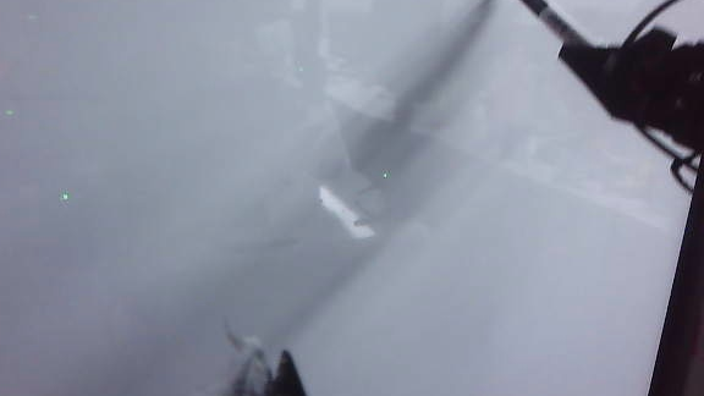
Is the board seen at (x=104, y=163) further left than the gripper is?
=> yep
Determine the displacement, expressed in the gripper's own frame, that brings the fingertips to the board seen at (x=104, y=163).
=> left: 14.2 centimetres, down: 11.2 centimetres, forward: 26.1 centimetres
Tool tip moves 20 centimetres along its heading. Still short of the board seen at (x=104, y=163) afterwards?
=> yep
